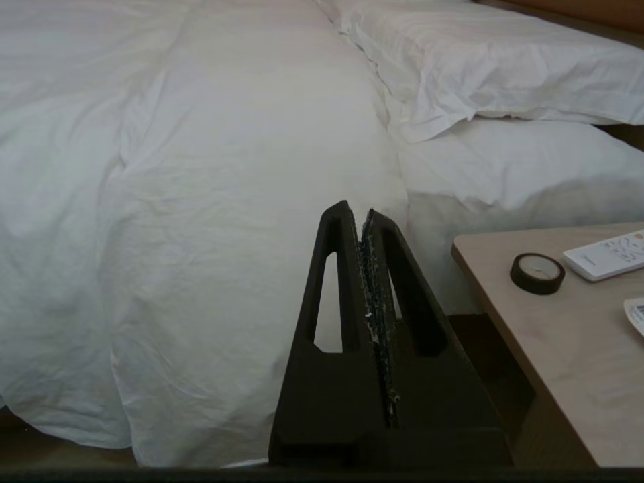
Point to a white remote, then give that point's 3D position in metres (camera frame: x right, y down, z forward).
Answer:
[634,251], at (0.377, 0.012, 0.513)

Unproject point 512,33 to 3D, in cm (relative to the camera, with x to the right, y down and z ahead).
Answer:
(34.1, -37.3, 76.9)

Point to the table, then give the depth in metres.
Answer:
(569,362), 0.400 metres

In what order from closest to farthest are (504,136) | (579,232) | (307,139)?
(307,139)
(579,232)
(504,136)

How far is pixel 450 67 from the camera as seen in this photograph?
65.3 cm

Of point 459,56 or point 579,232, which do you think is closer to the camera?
point 579,232

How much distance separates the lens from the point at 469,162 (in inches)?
23.88

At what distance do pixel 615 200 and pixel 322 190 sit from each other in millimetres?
446

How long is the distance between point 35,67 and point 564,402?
98.9cm

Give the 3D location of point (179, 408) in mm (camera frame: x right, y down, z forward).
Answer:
(-174, 205, 533)

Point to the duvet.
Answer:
[200,201]

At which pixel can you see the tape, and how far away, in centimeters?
[537, 273], 48.8 centimeters

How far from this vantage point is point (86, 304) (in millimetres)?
528

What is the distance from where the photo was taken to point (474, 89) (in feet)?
2.113

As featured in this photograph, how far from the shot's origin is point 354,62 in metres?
0.637

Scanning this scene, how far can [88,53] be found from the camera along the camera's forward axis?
3.027 feet

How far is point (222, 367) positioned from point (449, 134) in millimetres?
450

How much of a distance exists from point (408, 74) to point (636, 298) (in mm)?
507

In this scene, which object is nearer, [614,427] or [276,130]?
[614,427]

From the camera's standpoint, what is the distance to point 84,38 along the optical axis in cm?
105.0

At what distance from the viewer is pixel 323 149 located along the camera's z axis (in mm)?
520
